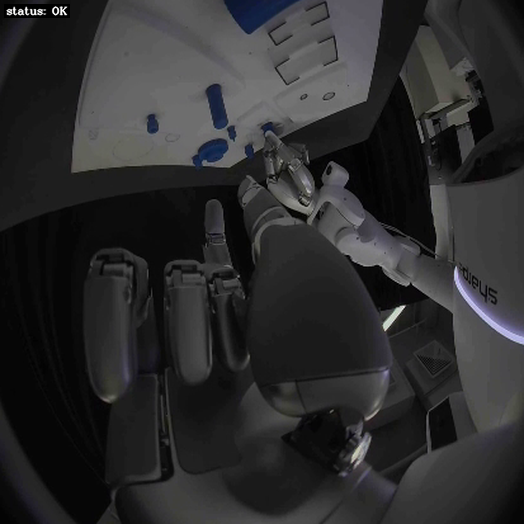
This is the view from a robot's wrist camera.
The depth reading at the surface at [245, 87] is 0.151 m.
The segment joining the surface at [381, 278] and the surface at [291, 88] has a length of 1.308 m.
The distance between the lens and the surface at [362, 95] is 0.233 m.
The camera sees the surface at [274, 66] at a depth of 0.124 m.
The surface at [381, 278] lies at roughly 1.117 m from the camera.
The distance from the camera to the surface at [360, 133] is 0.463 m.
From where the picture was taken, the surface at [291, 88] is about 0.188 m away.
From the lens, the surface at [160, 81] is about 0.096 m away.
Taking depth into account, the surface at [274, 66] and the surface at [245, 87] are 0.042 m apart.
